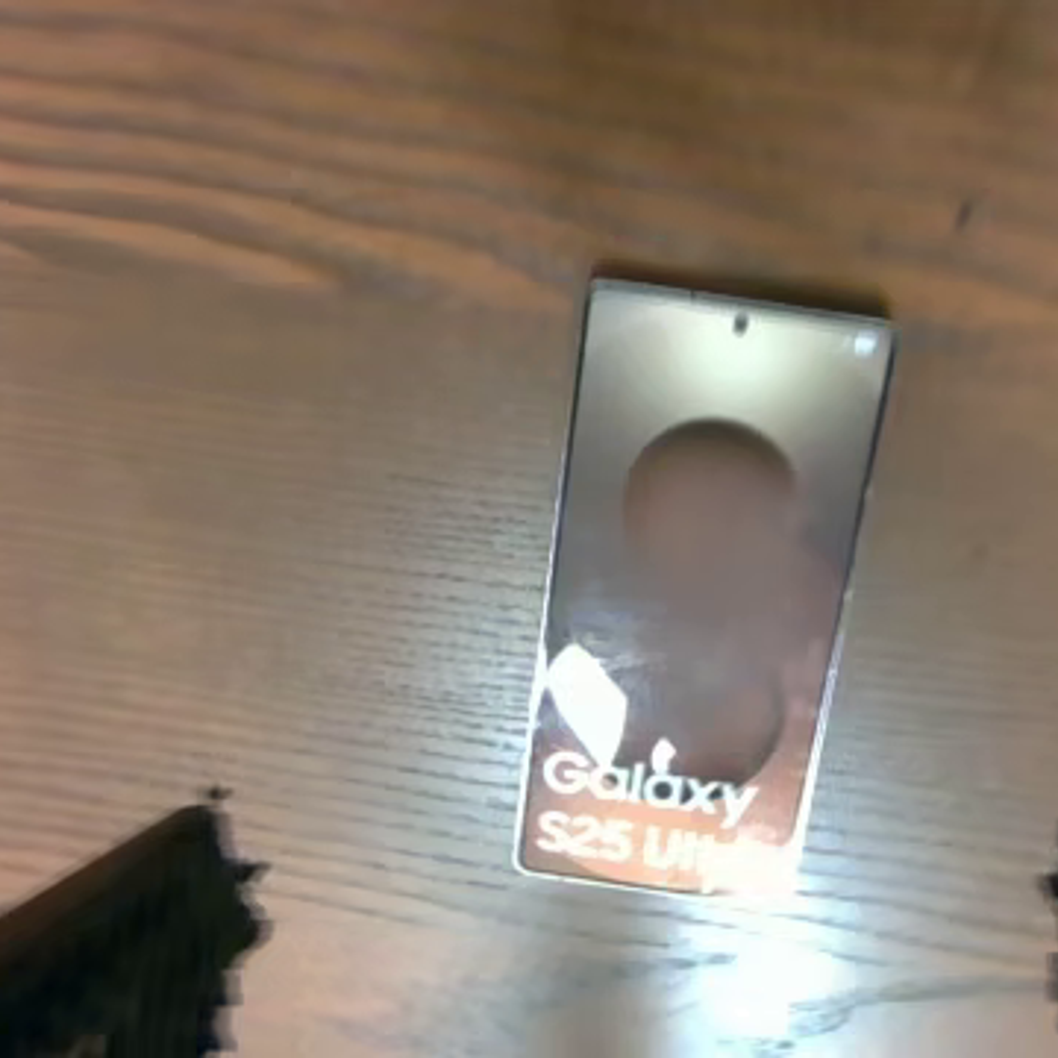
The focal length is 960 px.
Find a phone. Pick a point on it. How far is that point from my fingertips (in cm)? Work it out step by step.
Where the fingertips would meet: at (664, 868), depth ≈ 9.5 cm
Phone: at (730, 383), depth ≈ 23.3 cm
Ahead = object depth - fingertip depth = 23.3 - 9.5 = 13.8 cm
Right of the fingertips ≈ 1.5 cm
Down from the fingertips ≈ -6.9 cm
Straight-line distance = √(ahead² + right² + down²) = √(13.8² + 1.5² + (-6.9)²) = 15.5 cm
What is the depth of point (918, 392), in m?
0.243
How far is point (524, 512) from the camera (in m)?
0.250
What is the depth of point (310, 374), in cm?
24.2
